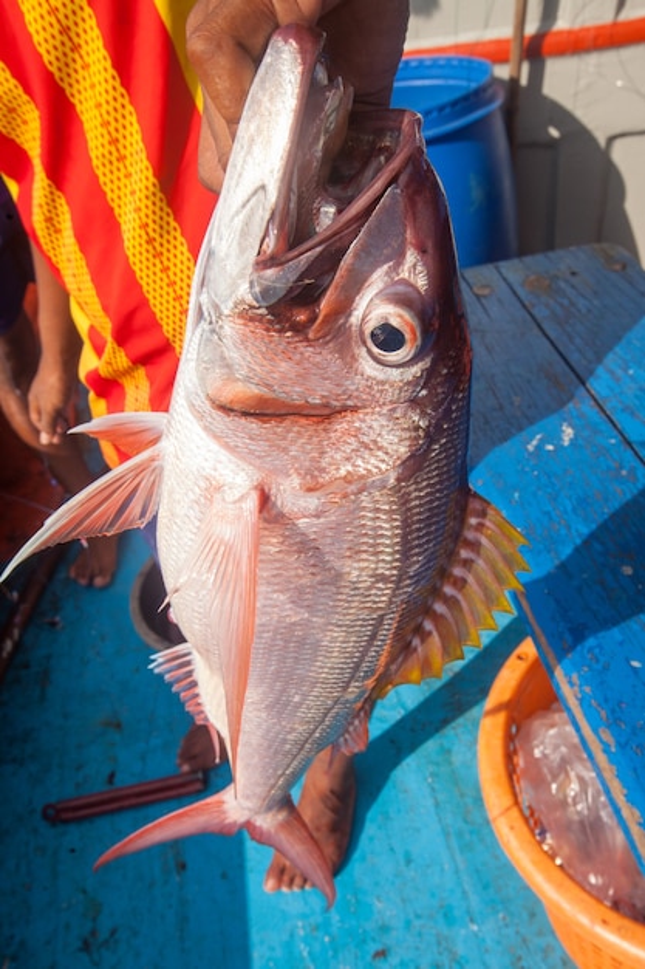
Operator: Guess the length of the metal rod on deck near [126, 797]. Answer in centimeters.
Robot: Roughly 33.2 cm.
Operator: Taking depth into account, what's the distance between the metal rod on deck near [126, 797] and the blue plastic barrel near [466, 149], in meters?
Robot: Roughly 1.999 m.
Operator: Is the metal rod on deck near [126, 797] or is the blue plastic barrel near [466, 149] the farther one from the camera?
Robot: The blue plastic barrel.
